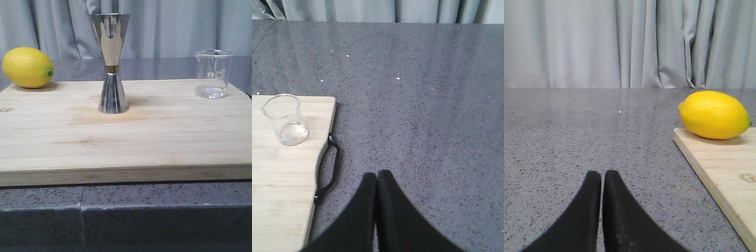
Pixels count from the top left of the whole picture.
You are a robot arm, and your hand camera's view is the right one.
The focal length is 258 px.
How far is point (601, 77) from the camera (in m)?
0.707
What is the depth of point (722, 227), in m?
0.230
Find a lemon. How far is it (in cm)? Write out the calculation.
Pixel: (715, 114)
Edge pixels: (714, 91), (714, 139)
Size in the image = 139 - 91 = 48 px
Real size ≈ 6.4 cm
Distance = focal length * real size / size in the image = 258 * 6.4 / 48 = 34.4 cm
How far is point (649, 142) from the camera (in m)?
0.392
